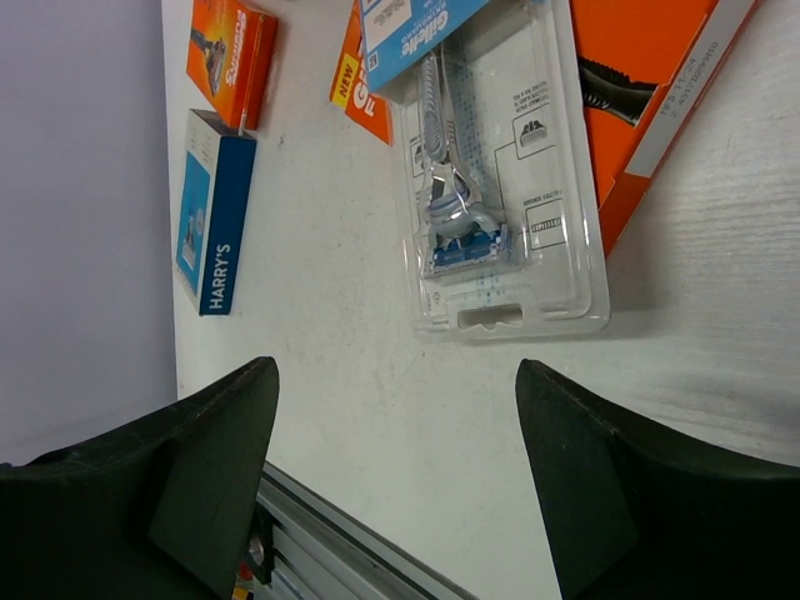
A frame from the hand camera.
Position of the orange pack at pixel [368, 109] w.r.t. the fingertips, camera axes x forward, y right, z down, in inches. -> 4.6, -0.5, -4.8
